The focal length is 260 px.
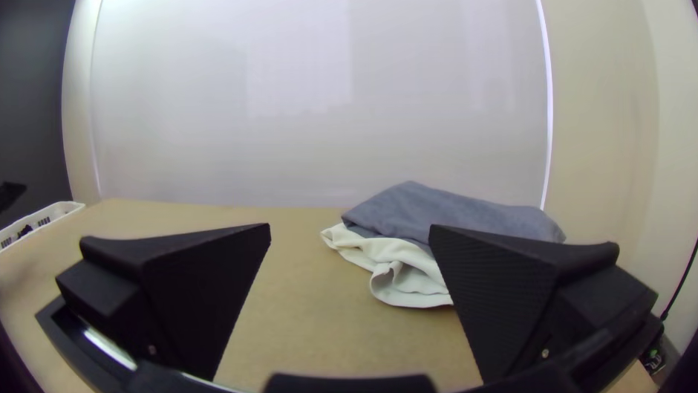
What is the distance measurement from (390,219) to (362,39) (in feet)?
1.53

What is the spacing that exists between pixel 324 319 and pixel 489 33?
751 millimetres

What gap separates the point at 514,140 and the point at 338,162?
505 mm

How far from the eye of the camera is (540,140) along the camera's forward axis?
1.953ft

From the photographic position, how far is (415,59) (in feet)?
1.83

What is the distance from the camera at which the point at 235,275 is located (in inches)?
3.07

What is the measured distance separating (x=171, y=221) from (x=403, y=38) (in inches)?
28.66

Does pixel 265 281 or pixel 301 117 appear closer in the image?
pixel 265 281

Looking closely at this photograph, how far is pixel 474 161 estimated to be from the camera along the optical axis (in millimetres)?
632

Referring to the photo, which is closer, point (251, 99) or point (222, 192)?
point (251, 99)

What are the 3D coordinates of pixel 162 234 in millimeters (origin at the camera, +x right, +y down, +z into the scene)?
(-385, 91, 422)

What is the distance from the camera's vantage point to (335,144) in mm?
645

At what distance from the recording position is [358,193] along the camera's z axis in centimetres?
67.8

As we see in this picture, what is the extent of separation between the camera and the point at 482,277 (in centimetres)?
6.9

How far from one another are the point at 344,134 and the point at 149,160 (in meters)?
0.73

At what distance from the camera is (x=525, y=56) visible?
1.714ft

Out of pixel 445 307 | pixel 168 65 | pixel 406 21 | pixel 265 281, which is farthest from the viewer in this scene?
pixel 168 65

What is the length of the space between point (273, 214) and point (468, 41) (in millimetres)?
657

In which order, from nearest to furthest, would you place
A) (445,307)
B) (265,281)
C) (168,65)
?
(445,307) < (265,281) < (168,65)

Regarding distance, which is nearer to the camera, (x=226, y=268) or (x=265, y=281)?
(x=226, y=268)

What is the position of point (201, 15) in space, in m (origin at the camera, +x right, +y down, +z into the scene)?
(-0.469, -0.543, 0.545)

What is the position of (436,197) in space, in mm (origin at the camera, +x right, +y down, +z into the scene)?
(137, 4, 386)

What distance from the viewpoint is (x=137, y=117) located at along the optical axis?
2.196 ft
